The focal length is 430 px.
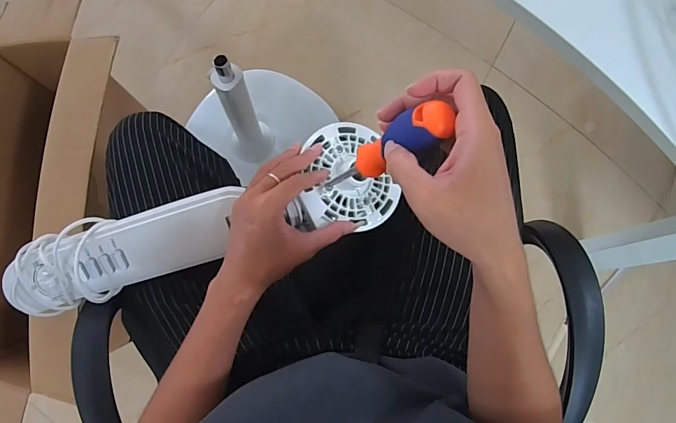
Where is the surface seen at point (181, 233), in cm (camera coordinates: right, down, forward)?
(-16.2, 2.3, 42.6)

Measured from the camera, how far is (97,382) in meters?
0.396

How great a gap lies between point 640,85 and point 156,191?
58.2cm

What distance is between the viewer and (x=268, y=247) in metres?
0.376

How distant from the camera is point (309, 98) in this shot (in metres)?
1.081

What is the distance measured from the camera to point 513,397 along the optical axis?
1.006 feet

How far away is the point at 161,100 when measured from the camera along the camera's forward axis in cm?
103.6

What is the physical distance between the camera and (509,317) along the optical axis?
0.931ft

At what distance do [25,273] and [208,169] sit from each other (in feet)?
0.890

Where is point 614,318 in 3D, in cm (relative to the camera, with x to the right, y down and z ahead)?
(93.7, 35.3, 119.9)

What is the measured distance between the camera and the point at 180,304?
1.471 ft

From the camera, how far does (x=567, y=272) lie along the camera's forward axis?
1.505 feet

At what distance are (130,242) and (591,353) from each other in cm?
54.8

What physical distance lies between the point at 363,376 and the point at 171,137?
38.2 cm

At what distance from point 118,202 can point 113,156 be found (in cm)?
7.0

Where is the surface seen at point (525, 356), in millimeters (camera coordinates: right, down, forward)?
(146, 111, 298)

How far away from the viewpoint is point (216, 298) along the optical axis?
1.256ft

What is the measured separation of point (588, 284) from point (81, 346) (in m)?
0.597
